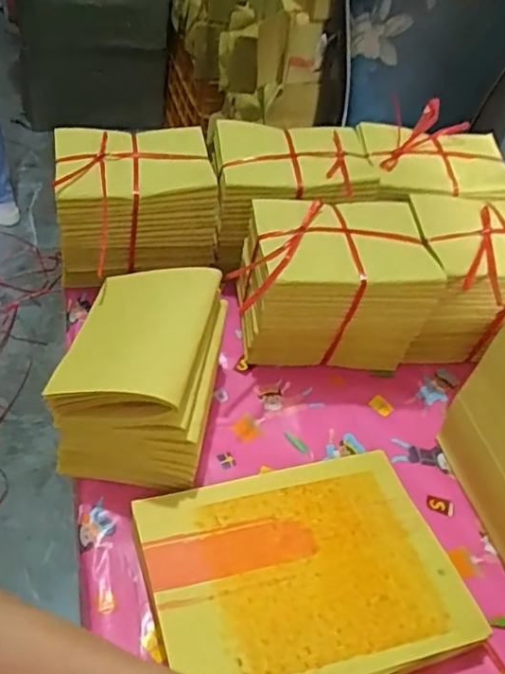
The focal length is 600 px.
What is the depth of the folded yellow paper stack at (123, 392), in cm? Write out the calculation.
Opposite edges: (152, 270), (154, 489)
Physical size ≈ 19.4 cm
Size in pixels = √((154 − 152)² + (489 − 270)²) = 219 px
Distance = focal length × physical size / size in pixels = 600 × 19.4 / 219 = 53.2 cm
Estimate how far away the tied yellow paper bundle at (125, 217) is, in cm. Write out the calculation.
Opposite edges: (56, 207), (218, 207)
Physical size ≈ 17.9 cm
Size in pixels = 218 − 56 = 162 px
Distance = focal length × physical size / size in pixels = 600 × 17.9 / 162 = 66.3 cm
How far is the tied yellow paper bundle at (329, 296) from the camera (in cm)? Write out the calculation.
Opposite edges: (236, 281), (446, 281)
Physical size ≈ 21.3 cm
Size in pixels = 446 − 236 = 210 px
Distance = focal length × physical size / size in pixels = 600 × 21.3 / 210 = 60.9 cm
